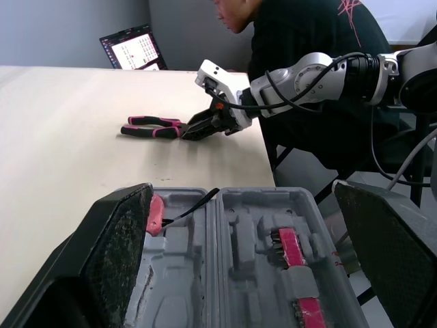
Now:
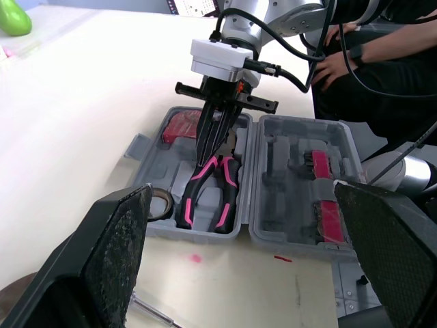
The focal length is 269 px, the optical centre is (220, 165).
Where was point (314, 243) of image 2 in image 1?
out of view
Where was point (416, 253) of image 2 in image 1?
on the gripper
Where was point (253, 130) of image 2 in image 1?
[212, 211]
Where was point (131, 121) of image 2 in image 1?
[66, 211]
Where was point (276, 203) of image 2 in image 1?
[249, 308]
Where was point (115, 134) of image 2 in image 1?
[44, 232]
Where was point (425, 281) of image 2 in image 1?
on the gripper
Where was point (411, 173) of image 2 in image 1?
hidden
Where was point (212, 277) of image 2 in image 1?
out of view
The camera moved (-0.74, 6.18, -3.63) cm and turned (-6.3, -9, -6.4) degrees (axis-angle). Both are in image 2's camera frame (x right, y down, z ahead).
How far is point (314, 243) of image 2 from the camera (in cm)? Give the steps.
Same point in image 1: out of view, so can't triangulate
Depth by eye ≈ 23.6 cm
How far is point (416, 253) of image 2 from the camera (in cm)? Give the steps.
Same point in image 1: it moves with the camera, so can't triangulate
Depth by eye ≈ 6.0 cm
